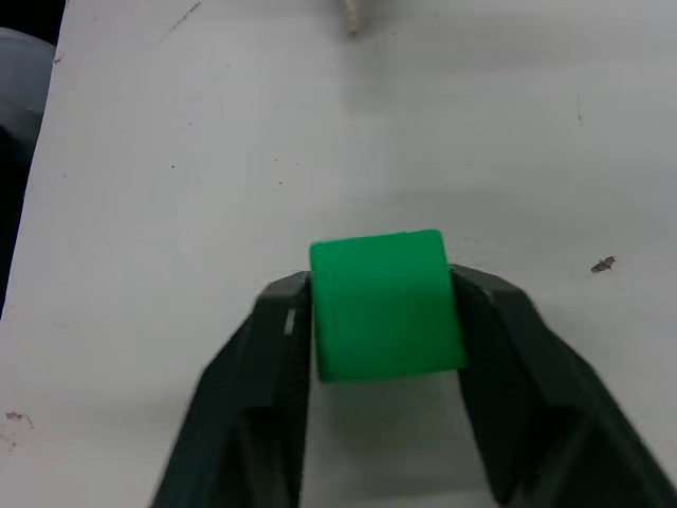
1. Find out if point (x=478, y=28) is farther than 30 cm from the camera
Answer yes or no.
No
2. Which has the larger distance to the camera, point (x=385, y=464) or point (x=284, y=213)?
Point (x=284, y=213)
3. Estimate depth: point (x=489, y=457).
~7.2 cm
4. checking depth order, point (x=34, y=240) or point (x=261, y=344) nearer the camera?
Point (x=261, y=344)
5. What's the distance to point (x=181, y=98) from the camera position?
~12.9 cm
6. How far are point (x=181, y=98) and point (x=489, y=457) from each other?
~12.6 cm
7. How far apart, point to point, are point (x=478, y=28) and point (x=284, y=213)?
~8.7 cm
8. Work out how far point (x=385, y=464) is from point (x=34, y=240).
~11.1 cm
